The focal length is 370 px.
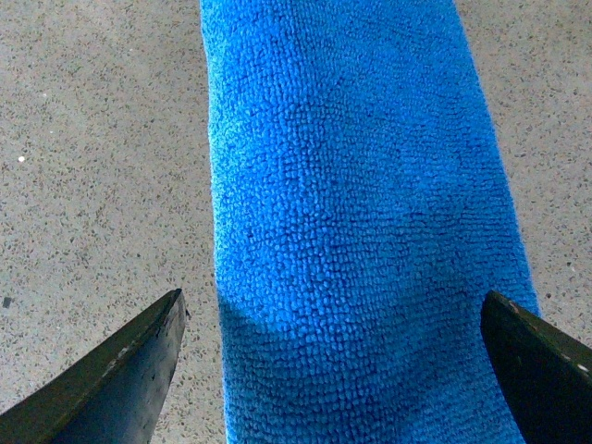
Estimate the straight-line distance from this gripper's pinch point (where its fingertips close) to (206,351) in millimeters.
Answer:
172

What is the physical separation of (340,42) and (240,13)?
32 millimetres

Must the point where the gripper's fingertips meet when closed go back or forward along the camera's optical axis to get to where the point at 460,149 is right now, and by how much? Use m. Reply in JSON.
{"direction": "forward", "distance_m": 0.025}

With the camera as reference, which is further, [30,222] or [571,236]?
[30,222]

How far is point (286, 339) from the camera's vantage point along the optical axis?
3.39 inches

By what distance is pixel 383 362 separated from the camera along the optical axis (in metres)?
0.089

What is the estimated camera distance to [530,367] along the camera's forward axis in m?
0.082

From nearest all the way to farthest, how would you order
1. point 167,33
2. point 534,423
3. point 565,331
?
point 534,423 → point 565,331 → point 167,33

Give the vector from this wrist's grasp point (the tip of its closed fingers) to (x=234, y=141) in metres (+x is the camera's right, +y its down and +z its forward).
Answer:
(-0.026, -0.046, 0.003)

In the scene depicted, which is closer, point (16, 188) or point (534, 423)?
point (534, 423)

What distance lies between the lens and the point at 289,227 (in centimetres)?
9.3

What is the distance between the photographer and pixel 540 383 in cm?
7.9

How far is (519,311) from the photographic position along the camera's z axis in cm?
8.9

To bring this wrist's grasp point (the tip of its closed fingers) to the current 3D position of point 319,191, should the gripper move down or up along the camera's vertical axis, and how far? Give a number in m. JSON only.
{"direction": "up", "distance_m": 0.031}

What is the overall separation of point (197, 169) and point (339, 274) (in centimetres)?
21.3

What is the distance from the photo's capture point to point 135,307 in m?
0.257

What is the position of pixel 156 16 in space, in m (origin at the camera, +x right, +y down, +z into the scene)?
(-0.120, -0.183, 0.316)

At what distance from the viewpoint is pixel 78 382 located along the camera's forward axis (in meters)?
0.065

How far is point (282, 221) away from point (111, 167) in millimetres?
240

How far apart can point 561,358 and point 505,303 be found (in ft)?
0.066

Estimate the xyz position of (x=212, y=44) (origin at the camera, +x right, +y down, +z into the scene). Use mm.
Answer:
(-26, -58, 116)

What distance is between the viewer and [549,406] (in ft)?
0.252

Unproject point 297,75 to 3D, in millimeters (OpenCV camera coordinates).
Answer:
(1, -43, 104)

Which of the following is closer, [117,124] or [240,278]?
[240,278]

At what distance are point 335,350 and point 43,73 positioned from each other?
354 mm

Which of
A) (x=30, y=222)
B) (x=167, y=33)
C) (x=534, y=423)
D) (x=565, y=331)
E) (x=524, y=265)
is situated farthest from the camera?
(x=167, y=33)

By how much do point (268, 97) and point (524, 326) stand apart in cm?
8.6
